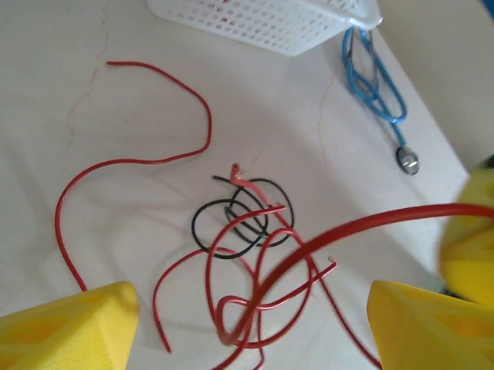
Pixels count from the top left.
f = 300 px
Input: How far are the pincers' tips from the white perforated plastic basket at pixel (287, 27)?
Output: 0.308m.
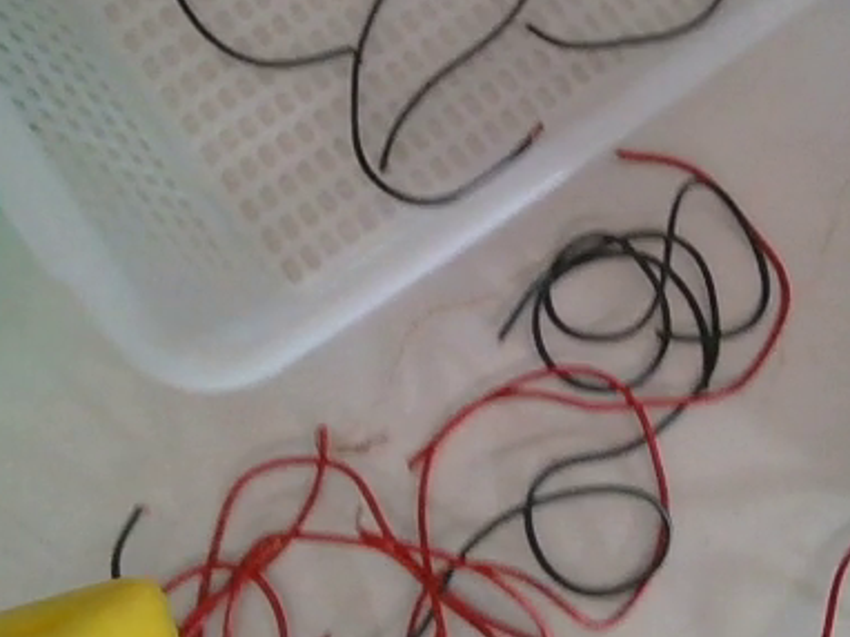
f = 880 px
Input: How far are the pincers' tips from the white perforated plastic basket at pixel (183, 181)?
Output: 0.319m.
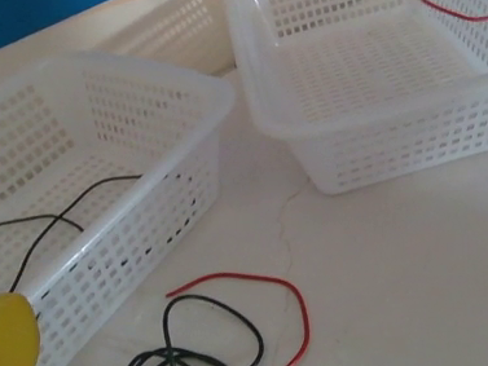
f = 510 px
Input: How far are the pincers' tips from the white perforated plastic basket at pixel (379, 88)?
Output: 0.448m.
